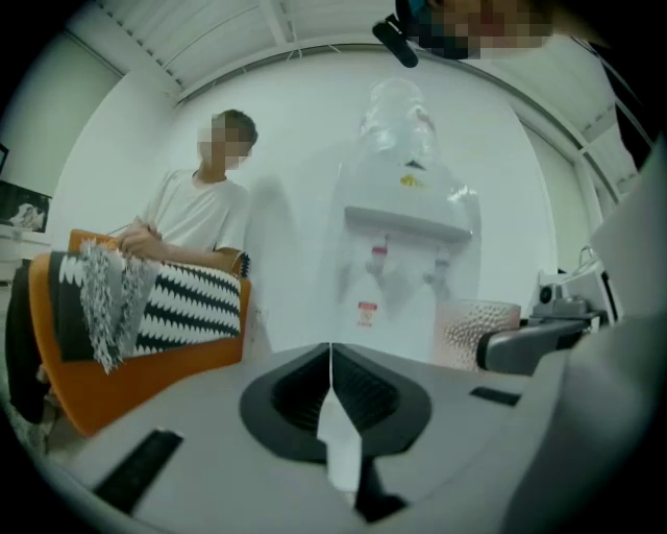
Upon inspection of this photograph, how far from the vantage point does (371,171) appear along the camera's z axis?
267 mm

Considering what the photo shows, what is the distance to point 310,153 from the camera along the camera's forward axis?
597 millimetres

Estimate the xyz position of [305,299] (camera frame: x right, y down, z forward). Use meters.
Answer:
(-0.088, 0.109, 0.506)

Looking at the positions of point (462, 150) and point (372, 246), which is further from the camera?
point (462, 150)

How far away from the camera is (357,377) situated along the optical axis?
0.242ft

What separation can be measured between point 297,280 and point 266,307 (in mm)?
149

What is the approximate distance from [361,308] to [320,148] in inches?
26.94

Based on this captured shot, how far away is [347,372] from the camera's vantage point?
8.3 centimetres

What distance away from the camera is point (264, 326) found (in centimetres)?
50.4

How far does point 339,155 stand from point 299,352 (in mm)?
712

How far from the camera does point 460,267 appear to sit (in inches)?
9.94

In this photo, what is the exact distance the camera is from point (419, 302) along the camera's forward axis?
0.268 metres

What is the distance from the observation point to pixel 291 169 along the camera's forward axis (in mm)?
592

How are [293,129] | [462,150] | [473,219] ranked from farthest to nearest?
[293,129] → [462,150] → [473,219]

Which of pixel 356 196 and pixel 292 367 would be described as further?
pixel 356 196

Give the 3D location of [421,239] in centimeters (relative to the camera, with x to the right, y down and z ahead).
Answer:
(17.1, -5.3, 27.7)

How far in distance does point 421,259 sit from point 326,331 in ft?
0.726
